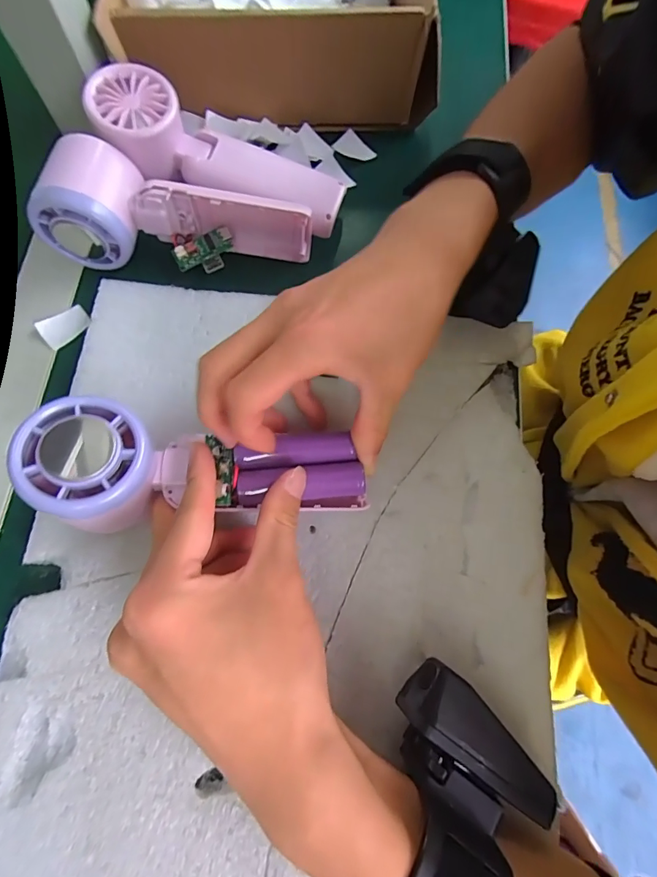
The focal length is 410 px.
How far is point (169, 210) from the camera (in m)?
0.231
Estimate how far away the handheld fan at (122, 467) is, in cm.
20.8
